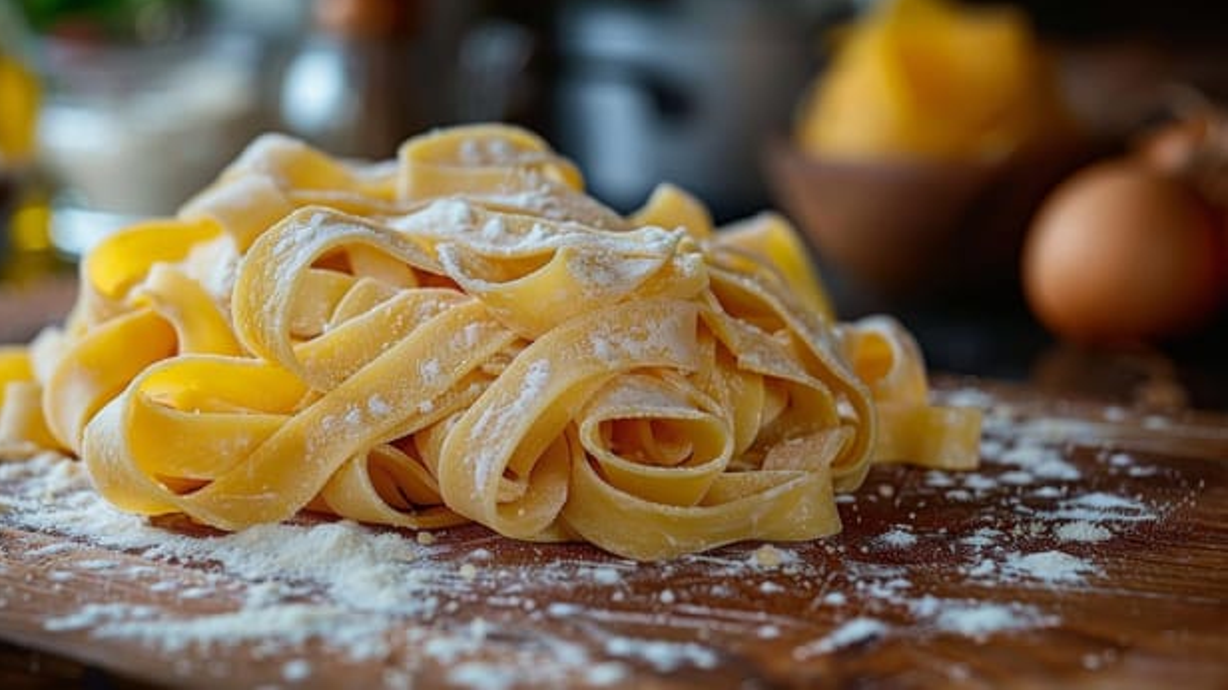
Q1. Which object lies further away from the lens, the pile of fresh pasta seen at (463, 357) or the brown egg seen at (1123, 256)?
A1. brown egg

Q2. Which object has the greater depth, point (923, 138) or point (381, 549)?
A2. point (923, 138)

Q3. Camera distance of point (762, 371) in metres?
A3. 0.585

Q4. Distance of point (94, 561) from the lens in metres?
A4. 0.552

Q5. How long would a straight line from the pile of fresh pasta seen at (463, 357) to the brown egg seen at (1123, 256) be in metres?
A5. 0.273

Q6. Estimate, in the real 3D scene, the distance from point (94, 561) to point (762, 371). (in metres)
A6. 0.147

